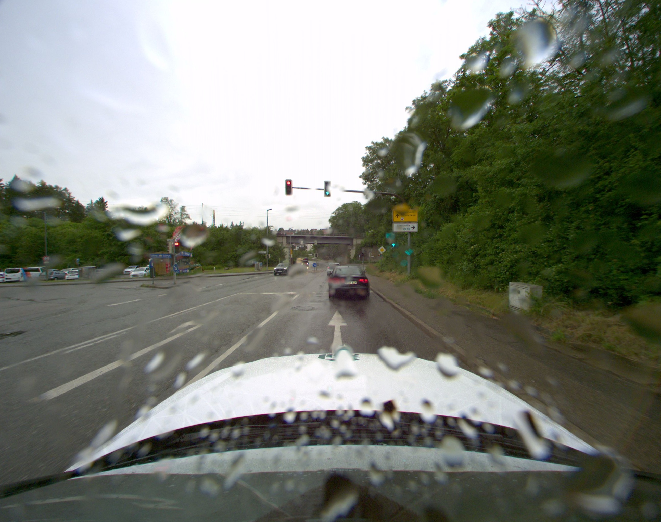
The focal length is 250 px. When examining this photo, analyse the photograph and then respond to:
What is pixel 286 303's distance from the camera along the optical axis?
9.25 meters

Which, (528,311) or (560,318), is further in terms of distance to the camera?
(528,311)

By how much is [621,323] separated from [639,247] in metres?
1.35

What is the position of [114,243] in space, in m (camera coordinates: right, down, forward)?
(-42.49, -3.11, 47.54)

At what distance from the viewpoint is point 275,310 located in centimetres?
787

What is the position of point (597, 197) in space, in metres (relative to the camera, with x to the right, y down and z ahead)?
(5.32, -1.24, 5.02)

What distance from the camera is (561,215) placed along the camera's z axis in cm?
565

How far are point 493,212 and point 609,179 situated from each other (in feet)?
11.2

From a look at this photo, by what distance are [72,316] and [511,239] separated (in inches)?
546

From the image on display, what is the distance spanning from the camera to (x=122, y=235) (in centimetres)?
4901

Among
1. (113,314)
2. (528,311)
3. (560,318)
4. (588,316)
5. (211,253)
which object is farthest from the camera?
(211,253)

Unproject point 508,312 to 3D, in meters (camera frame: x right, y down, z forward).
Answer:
(4.47, 1.35, 6.37)

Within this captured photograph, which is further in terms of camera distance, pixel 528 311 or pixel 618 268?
pixel 528 311

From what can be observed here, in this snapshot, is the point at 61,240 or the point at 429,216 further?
the point at 61,240

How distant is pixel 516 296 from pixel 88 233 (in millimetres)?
68187

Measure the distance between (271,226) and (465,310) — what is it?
6296cm

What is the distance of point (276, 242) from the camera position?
63.7 meters

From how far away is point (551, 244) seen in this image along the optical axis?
602cm

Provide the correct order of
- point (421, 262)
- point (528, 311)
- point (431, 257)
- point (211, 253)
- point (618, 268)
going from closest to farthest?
1. point (618, 268)
2. point (528, 311)
3. point (431, 257)
4. point (421, 262)
5. point (211, 253)

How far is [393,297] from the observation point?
9694 millimetres

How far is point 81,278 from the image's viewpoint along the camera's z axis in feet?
101

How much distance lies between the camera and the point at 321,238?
7483 cm

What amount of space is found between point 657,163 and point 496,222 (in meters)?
3.93
